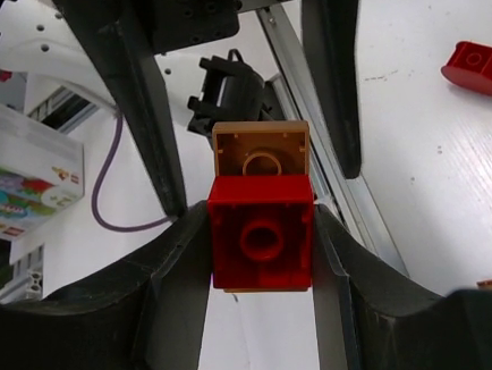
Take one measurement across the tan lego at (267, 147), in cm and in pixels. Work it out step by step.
Physical size ≈ 3.2 cm
Edge pixels: (214, 149), (308, 147)
Size in the image = sqrt((308 - 214)^2 + (149 - 147)^2) = 94 px
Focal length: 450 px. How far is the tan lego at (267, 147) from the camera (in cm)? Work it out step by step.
Distance = focal length * physical size / size in the image = 450 * 3.2 / 94 = 15.3 cm
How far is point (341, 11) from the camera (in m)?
0.14
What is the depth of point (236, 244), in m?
0.14
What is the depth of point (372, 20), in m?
0.57
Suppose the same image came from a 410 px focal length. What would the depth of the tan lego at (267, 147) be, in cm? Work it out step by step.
Distance = focal length * physical size / size in the image = 410 * 3.2 / 94 = 14.0 cm
